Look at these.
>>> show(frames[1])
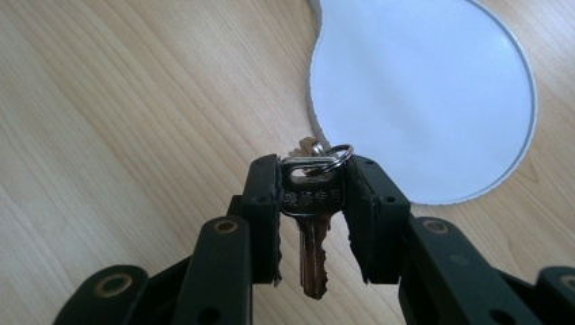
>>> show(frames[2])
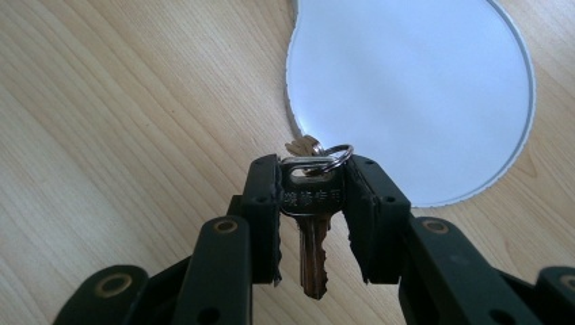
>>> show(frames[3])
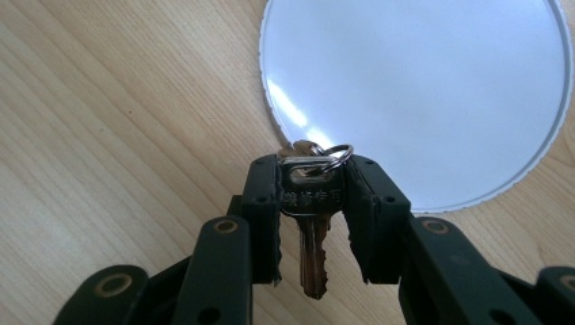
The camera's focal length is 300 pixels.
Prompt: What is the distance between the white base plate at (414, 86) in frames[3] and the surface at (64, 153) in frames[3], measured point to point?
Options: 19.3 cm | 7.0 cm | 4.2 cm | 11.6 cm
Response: 19.3 cm

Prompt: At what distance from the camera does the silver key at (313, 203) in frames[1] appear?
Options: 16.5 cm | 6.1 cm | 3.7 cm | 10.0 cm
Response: 10.0 cm

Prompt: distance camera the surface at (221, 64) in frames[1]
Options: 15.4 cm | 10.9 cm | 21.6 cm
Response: 21.6 cm

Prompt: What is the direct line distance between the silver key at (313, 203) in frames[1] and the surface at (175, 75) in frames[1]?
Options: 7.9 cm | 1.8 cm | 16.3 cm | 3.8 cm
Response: 16.3 cm

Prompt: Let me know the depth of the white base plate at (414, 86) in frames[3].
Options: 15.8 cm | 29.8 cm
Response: 15.8 cm

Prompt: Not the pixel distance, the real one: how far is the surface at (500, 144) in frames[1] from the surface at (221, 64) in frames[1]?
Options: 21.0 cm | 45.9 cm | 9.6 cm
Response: 21.0 cm

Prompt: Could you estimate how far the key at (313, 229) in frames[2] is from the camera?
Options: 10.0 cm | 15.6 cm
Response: 10.0 cm

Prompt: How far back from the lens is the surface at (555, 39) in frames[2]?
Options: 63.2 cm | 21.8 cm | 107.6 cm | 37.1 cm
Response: 21.8 cm

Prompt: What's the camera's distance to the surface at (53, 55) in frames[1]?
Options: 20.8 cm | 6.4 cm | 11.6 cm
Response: 20.8 cm

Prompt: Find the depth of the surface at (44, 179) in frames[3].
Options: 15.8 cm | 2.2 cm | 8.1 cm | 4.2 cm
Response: 15.8 cm

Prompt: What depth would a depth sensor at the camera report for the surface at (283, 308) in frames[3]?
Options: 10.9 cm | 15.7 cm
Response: 15.7 cm

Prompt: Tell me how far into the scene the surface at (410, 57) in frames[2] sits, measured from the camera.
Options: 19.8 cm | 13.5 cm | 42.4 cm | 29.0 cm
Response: 19.8 cm

